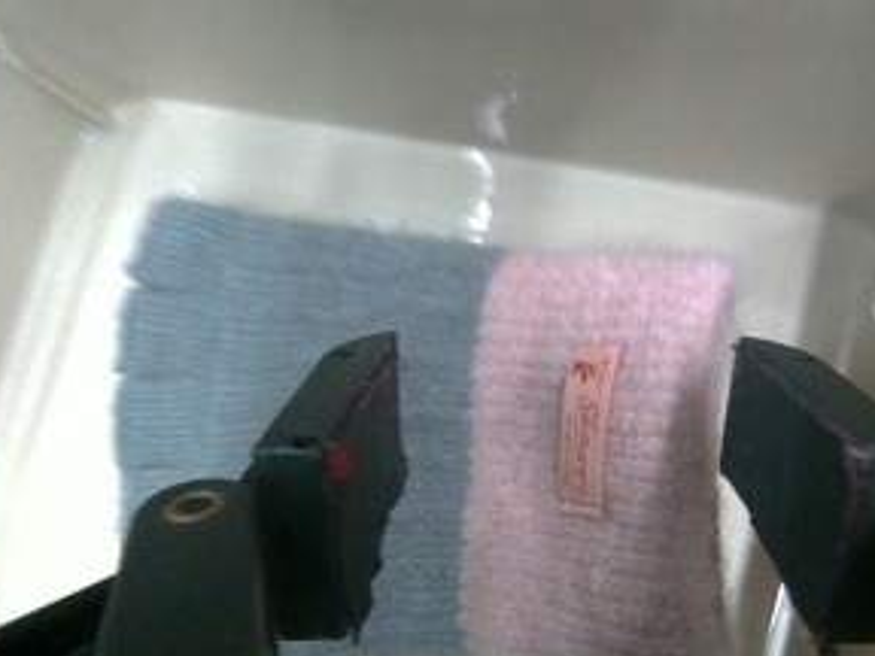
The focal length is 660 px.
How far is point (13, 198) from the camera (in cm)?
19.4
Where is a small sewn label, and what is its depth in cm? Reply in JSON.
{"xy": [590, 375], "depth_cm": 12.3}
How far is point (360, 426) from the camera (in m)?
0.081
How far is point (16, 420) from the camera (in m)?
0.200
